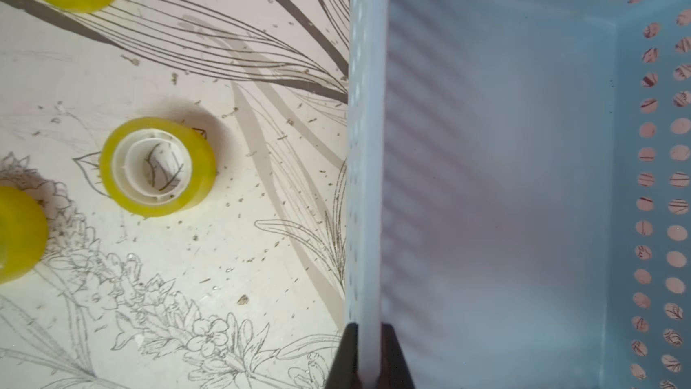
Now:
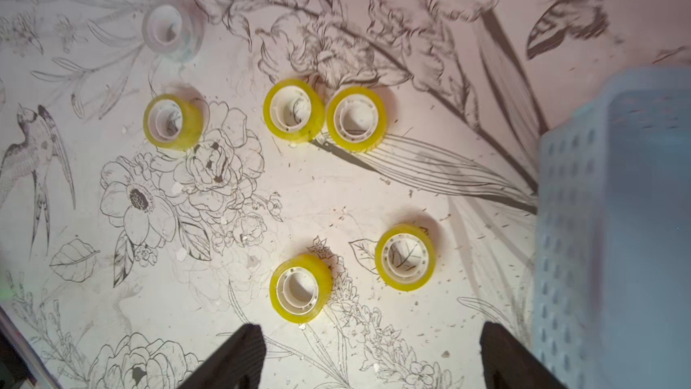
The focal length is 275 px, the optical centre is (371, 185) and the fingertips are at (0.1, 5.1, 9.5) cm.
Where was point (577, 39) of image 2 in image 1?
out of view
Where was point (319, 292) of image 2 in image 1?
out of view
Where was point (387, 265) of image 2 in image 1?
[126, 182]
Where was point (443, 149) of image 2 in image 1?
[220, 13]
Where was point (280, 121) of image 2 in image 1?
out of view
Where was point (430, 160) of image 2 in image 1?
[201, 29]
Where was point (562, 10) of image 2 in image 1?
out of view
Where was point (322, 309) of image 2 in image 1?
[31, 270]
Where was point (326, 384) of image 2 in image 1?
[53, 384]
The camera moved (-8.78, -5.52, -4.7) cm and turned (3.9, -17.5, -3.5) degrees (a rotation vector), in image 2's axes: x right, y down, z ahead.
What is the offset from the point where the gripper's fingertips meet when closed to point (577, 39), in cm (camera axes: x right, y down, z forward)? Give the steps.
In image 1: out of view, so can't triangulate
Depth ≈ 21.4 cm
Right of the camera ≈ 16.2 cm
Down from the camera ≈ -10.6 cm
Offset = (right, down, depth) - fingertips = (16.2, -10.6, 21.4) - (0.1, 5.1, 9.5) = (16.1, -15.7, 11.9) cm
Would the fingertips close on that exact spot? no
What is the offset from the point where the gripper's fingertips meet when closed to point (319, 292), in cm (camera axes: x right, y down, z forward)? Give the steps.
In image 1: out of view, so can't triangulate
Depth ≈ 22.0 cm
Right of the camera ≈ -4.1 cm
Down from the camera ≈ 8.0 cm
Offset = (right, down, depth) - fingertips = (-4.1, 8.0, 22.0) - (0.1, 5.1, 9.5) = (-4.2, 2.9, 12.5) cm
Would the fingertips close on that exact spot? no
